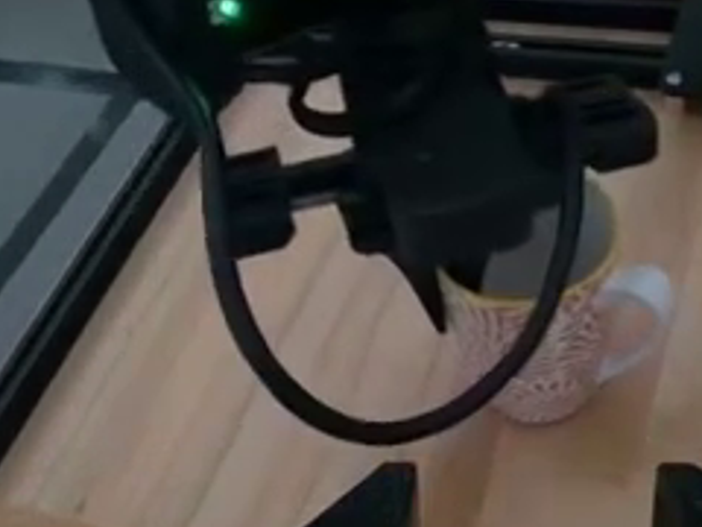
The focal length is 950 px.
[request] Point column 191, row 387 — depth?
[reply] Maybe 54.3 cm.
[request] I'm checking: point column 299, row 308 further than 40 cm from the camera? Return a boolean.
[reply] True
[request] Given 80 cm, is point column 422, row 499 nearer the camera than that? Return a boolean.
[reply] True
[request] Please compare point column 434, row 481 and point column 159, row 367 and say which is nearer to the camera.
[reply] The closer one is point column 434, row 481.
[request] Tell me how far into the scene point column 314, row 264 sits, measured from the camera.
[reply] Maybe 57.7 cm.
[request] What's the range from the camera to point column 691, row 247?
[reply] About 51.0 cm from the camera.
